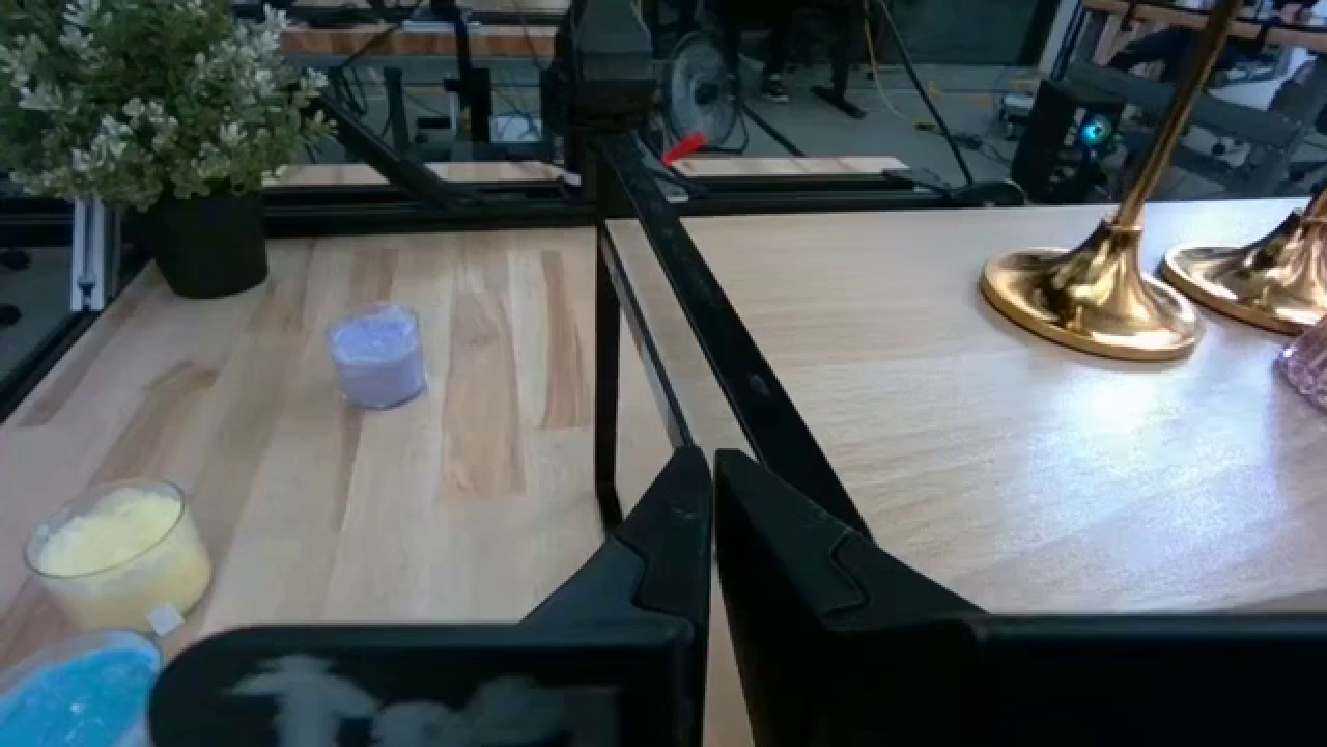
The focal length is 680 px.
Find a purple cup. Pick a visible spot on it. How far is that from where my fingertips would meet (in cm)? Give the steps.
Where the fingertips would meet: at (725, 484), depth ≈ 10.9 cm
Purple cup: at (376, 345), depth ≈ 37.9 cm
Ahead = object depth - fingertip depth = 37.9 - 10.9 = 27.0 cm
Right of the fingertips ≈ -16.9 cm
Down from the fingertips ≈ -3.2 cm
Distance = sqrt(ahead^2 + right^2 + down^2) = sqrt(27.0^2 + (-16.9)^2 + (-3.2)^2) = 32.0 cm
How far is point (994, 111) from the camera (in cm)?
417.7
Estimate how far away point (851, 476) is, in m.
0.152
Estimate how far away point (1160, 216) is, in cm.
30.6
